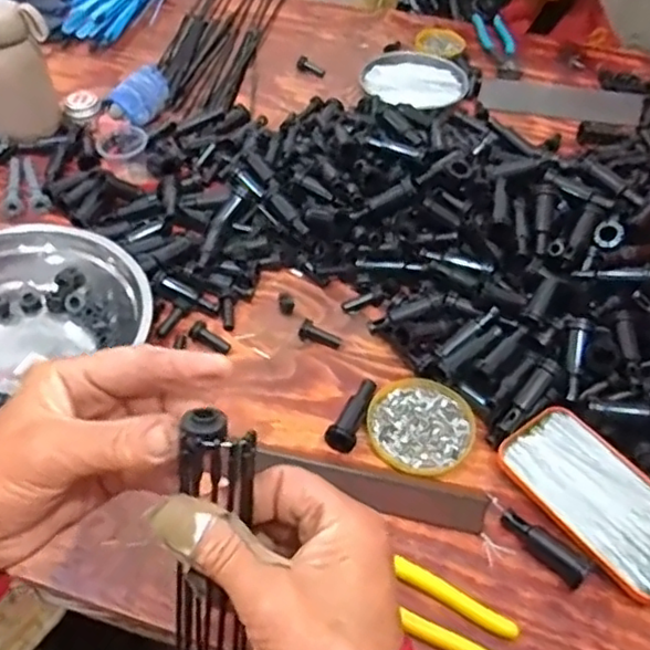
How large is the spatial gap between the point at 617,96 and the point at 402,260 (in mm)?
459

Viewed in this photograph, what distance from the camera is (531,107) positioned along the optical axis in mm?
881

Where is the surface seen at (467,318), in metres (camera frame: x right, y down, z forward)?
(0.123, -0.005, 0.606)

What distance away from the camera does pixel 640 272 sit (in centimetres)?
58.9

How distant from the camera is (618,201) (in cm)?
64.6

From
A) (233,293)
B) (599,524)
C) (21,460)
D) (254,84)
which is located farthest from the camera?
(254,84)

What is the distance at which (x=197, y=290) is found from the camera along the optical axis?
63.9 cm

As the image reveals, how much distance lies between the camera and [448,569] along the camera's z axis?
490mm

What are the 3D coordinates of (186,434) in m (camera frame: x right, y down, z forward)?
(-0.056, 0.045, 0.279)

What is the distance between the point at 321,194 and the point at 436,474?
12.20 inches

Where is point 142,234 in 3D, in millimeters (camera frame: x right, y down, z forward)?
(-180, -89, 677)

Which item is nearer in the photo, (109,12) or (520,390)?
(520,390)

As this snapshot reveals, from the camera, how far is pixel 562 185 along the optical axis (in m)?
0.650

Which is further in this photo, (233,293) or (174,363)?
(233,293)

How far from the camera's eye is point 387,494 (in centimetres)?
51.4

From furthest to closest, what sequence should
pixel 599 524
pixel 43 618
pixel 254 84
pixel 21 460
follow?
pixel 43 618, pixel 254 84, pixel 599 524, pixel 21 460

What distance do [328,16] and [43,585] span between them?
2.918 ft

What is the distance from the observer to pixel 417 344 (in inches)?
23.40

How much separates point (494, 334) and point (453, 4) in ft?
2.696

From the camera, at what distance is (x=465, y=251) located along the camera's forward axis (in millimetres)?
657

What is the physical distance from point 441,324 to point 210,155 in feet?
1.123

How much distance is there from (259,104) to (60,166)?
25.9 cm
